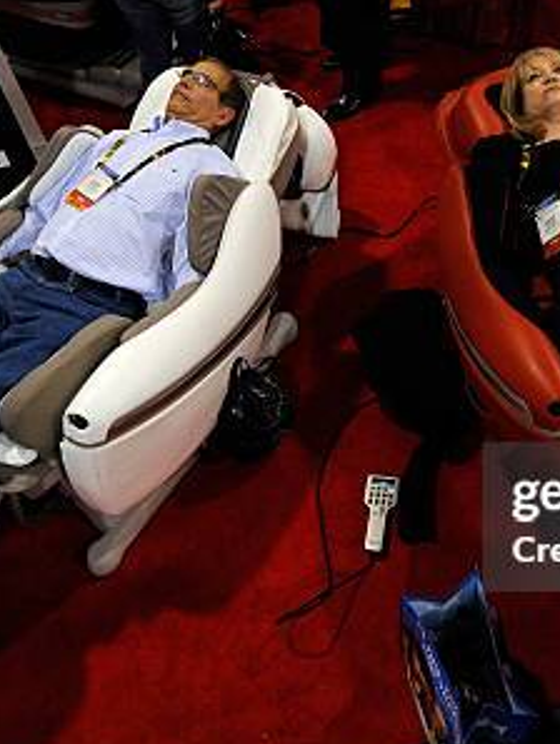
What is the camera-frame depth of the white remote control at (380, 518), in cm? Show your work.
Edges: (383, 474), (373, 555)
Physical span across the view ≈ 22.2 cm
Apparent span = √((383 − 373)² + (555 − 474)²) = 82 px
Focal length ≈ 770 px
Distance = focal length × physical span ÷ apparent span = 770 × 22.2 ÷ 82 = 208.5 cm
